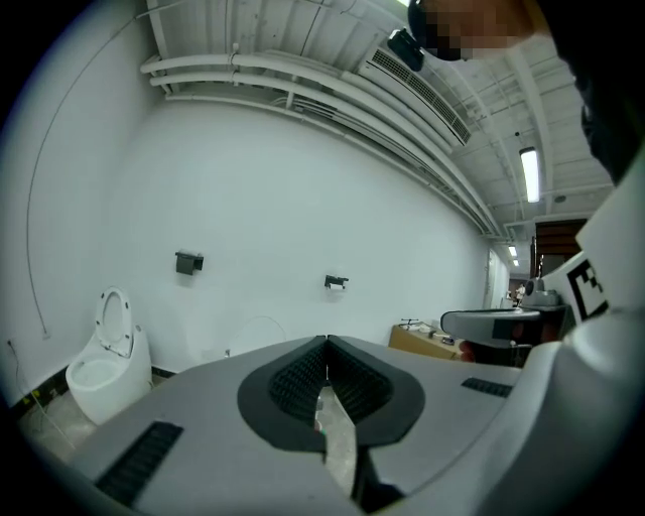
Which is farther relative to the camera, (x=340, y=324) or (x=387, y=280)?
(x=387, y=280)

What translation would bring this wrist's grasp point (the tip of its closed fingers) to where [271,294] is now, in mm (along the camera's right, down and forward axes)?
(-412, 218, 1004)

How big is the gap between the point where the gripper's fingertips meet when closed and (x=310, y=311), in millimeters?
1183

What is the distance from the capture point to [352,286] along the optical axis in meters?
1.355

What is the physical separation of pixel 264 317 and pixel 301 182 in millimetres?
1065

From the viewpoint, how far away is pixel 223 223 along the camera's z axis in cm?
98.4

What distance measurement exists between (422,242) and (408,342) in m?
1.194

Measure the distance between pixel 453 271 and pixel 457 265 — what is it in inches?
7.32

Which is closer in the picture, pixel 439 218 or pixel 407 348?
pixel 407 348

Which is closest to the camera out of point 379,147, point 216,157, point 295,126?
point 216,157

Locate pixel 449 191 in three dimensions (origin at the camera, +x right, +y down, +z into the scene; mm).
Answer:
(1907, -1028, 1816)

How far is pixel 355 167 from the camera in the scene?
1.378m

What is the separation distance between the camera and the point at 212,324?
3.101 ft

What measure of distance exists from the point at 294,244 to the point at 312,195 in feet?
1.480

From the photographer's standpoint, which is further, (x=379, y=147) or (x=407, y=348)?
(x=379, y=147)

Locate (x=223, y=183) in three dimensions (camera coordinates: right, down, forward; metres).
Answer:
(-0.774, -0.579, 0.970)

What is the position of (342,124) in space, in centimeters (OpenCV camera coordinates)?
(18.5, -141.8, 128.2)

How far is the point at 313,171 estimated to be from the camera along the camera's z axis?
1229 millimetres

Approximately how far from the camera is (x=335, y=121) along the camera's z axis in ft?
4.130

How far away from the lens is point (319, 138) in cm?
124.8

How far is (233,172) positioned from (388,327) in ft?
6.786

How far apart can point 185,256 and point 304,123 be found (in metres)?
1.555

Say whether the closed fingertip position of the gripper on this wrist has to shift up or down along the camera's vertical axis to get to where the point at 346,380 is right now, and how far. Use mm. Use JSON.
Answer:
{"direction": "down", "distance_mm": 23}

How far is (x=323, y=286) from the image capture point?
125.9cm

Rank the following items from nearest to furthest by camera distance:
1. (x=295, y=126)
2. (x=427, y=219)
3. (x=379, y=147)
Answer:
(x=295, y=126)
(x=379, y=147)
(x=427, y=219)

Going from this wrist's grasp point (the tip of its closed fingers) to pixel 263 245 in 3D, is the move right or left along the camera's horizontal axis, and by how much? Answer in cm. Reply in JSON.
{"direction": "left", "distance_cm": 46.4}

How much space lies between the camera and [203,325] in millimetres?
919
